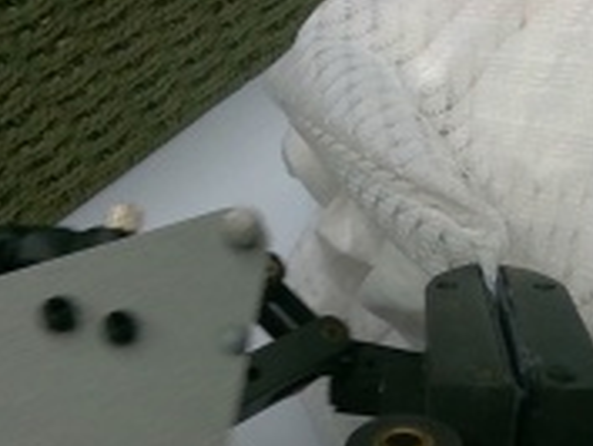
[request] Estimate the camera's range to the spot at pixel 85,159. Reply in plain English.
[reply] It's 0.34 metres away.
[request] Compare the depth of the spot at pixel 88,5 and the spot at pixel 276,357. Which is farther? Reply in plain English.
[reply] The spot at pixel 88,5 is more distant.
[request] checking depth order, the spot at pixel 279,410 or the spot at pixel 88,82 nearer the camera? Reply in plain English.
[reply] The spot at pixel 279,410 is in front.
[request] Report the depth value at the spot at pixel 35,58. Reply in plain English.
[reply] Somewhere near 0.31 metres.
